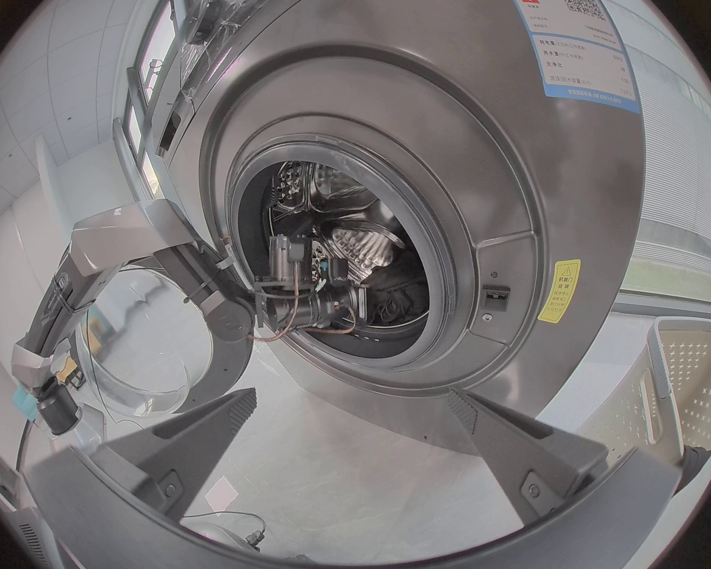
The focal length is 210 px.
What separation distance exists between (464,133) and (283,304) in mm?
241

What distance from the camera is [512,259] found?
12.3 cm

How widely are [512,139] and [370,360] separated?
0.300 m

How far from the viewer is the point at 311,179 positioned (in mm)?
516

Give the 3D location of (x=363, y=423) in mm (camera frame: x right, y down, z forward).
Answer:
(24, 379, 493)

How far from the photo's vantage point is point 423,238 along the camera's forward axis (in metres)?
0.146

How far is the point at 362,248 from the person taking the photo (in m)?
0.563

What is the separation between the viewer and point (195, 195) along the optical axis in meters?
0.265

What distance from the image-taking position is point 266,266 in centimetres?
34.5

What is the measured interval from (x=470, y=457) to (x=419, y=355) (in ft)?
1.267

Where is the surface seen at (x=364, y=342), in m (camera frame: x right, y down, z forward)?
(0.017, 0.103, 0.355)

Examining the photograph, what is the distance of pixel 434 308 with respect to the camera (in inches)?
7.03

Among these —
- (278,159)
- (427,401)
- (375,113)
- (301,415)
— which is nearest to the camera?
(375,113)

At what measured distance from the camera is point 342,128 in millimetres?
128

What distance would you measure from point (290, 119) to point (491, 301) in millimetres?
224

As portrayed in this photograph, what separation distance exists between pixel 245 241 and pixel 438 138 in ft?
0.952

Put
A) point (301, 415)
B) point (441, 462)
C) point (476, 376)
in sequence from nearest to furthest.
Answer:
point (476, 376)
point (441, 462)
point (301, 415)

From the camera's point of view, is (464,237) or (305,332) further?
(305,332)

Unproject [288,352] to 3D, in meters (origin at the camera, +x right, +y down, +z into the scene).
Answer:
(-0.161, 0.163, 0.465)

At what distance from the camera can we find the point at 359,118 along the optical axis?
0.119 m

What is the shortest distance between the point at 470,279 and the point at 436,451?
47.3 cm

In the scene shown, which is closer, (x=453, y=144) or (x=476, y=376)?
(x=453, y=144)

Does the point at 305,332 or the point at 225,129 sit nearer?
the point at 225,129
